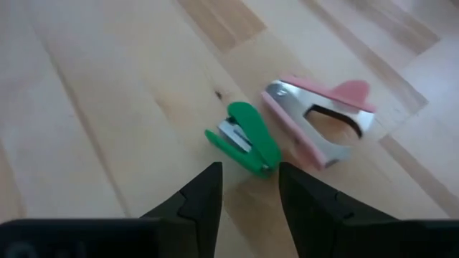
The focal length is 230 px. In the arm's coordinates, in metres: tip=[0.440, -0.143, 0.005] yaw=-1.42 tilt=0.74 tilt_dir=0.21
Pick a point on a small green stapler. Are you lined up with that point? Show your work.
Small green stapler: pixel (244, 137)
Spot straight below the gripper: (252, 174)
Offset right in the picture ≈ -0.003 m
Offset up in the picture ≈ 0.018 m
Picture right, in the arm's axes = (cos(yaw), sin(yaw)) = (cos(-1.42), sin(-1.42)) = (0.150, -0.989)
Picture up, in the arm's axes = (-sin(yaw), cos(yaw)) = (0.989, 0.150)
Move = offset right * picture right + offset up * picture up = -0.003 * (0.150, -0.989) + 0.018 * (0.989, 0.150) = (0.017, 0.006) m
Goal = tip + move = (0.440, -0.143) + (0.017, 0.006) = (0.457, -0.137) m
Distance to move = sqrt(0.017^2 + 0.006^2) = 0.018 m
Lined up (within 0.02 m)? 0.018 < 0.02, so yes
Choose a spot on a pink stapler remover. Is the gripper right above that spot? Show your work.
Pink stapler remover: pixel (303, 112)
Spot straight below the gripper: (252, 174)
Offset right in the picture ≈ 0.028 m
Offset up in the picture ≈ 0.029 m
Picture right, in the arm's axes = (cos(yaw), sin(yaw)) = (cos(-1.42), sin(-1.42)) = (0.150, -0.989)
Picture up, in the arm's axes = (-sin(yaw), cos(yaw)) = (0.989, 0.150)
Move = offset right * picture right + offset up * picture up = 0.028 * (0.150, -0.989) + 0.029 * (0.989, 0.150) = (0.033, -0.023) m
Goal = tip + move = (0.440, -0.143) + (0.033, -0.023) = (0.473, -0.166) m
Distance to move = sqrt(0.033^2 + (-0.023)^2) = 0.040 m
Lined up (within 0.02 m)? 0.040 >= 0.02, so no
